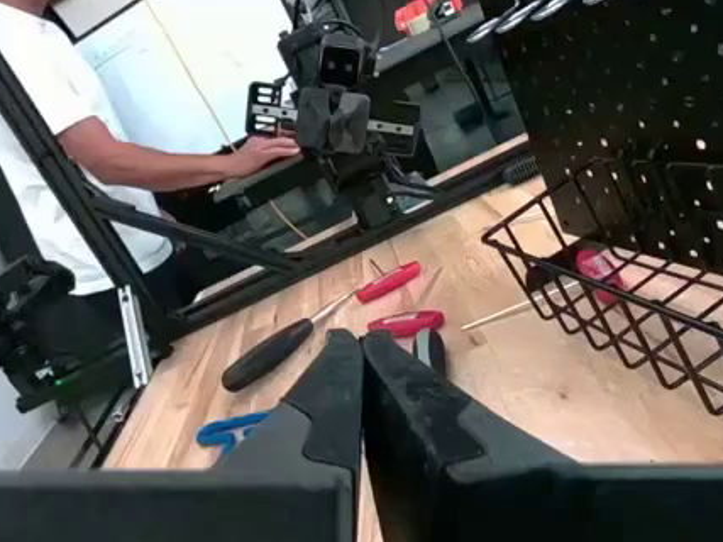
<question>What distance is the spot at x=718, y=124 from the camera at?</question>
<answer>30.3 centimeters</answer>
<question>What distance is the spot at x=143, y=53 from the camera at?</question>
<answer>283.1 centimeters</answer>
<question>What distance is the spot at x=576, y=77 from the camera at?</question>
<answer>37.8 centimeters</answer>
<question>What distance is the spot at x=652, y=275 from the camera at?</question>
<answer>39.8 centimeters</answer>
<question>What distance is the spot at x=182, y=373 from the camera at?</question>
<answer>68.0 centimeters</answer>
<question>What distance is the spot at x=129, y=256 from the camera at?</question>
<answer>76.6 centimeters</answer>
